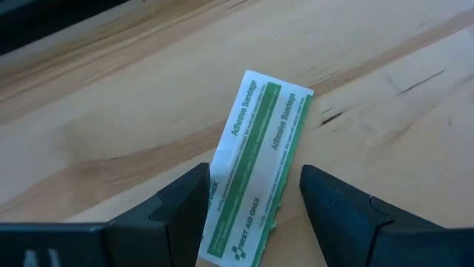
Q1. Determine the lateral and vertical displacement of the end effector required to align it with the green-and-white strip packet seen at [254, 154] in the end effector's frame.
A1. 0.3 centimetres left; 1.0 centimetres up

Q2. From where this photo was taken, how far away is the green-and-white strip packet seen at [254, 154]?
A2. 10.8 centimetres

